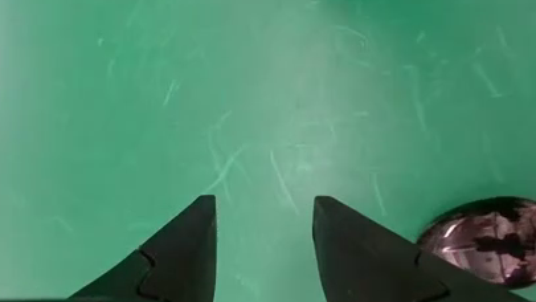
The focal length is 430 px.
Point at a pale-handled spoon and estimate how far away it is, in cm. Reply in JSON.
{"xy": [502, 236], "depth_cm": 15.3}
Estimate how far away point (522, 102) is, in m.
0.168
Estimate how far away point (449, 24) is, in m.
0.183
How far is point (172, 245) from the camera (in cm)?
7.6
